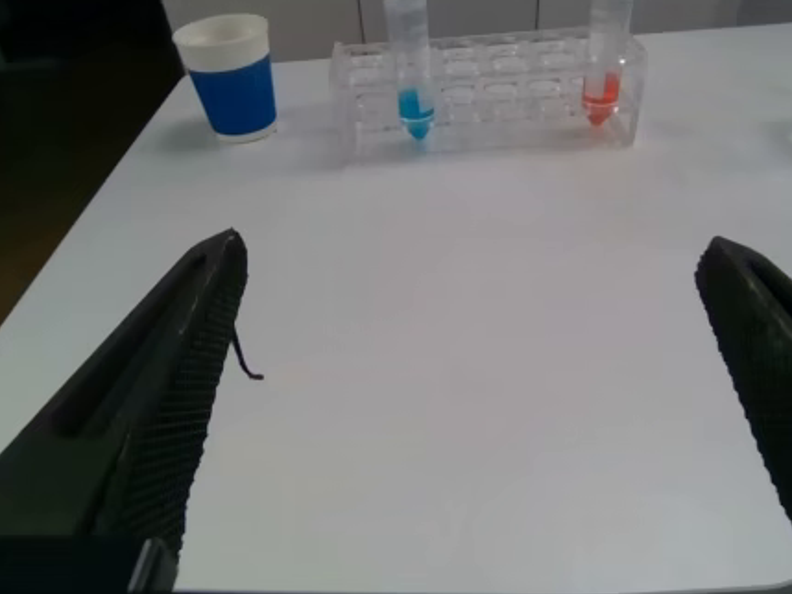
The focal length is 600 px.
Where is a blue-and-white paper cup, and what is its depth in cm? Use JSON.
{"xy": [224, 45], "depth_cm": 46.7}
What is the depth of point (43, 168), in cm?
216.6
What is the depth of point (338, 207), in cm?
44.0
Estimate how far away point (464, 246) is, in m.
0.395
